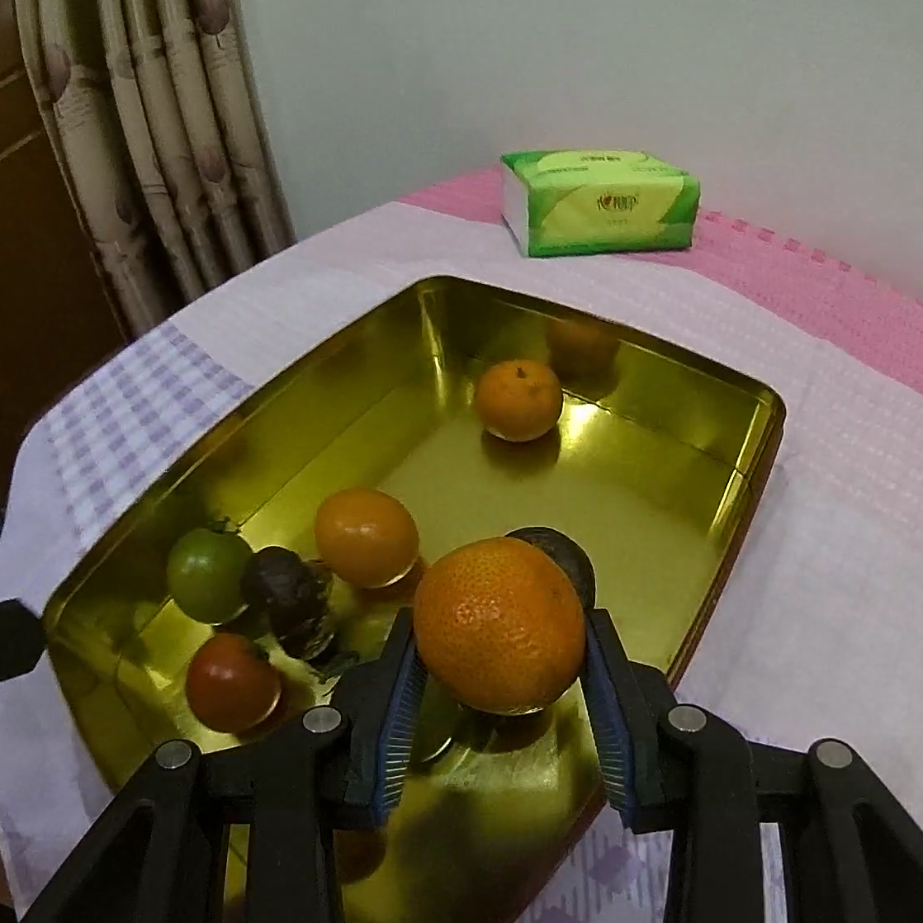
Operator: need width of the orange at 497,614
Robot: 1.4 inches
